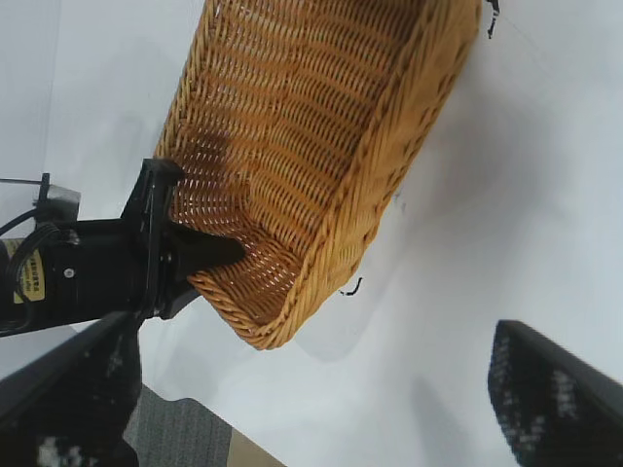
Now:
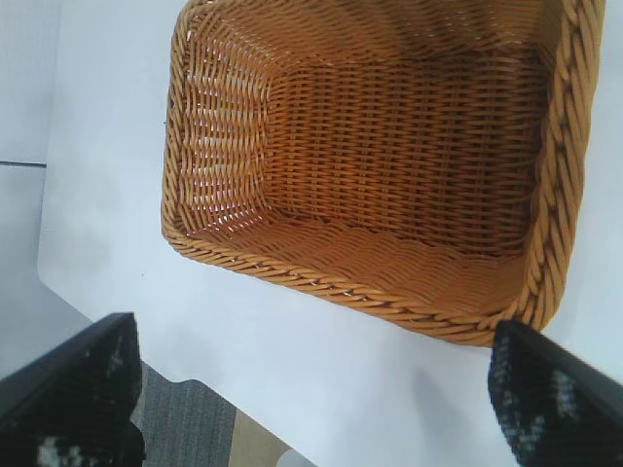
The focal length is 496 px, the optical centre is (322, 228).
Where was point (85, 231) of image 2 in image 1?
hidden
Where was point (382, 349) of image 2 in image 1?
[376, 367]
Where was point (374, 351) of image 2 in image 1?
[368, 369]
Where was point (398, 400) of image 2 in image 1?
[393, 418]
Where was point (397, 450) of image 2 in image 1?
out of view
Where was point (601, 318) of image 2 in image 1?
[591, 336]
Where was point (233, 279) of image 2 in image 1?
hidden
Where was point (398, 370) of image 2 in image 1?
[392, 388]
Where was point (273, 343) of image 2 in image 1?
[267, 361]
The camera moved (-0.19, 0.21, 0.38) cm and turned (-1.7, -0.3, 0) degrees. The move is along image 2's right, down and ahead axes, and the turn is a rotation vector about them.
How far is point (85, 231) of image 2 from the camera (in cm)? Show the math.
In image 1: hidden, so can't triangulate
Estimated depth ≈ 64.6 cm
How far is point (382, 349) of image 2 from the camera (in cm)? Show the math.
In image 1: (376, 367)
Lens distortion: small
With the camera's turn undone = (376, 367) rotated by (1.7, 0.3, 0) degrees = (378, 351)
Shift in x = 378 − 382 = -4 px, too small to triangulate
Estimated depth ≈ 36.4 cm
